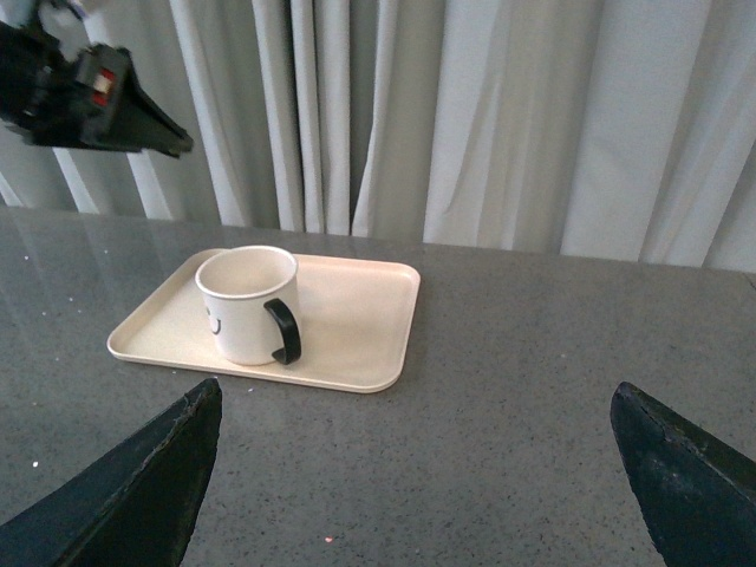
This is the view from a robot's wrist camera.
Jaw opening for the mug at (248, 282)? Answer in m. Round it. About 0.08 metres across.
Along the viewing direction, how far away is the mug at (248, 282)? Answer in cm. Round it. The camera is 47 centimetres from the mug at (248, 282).
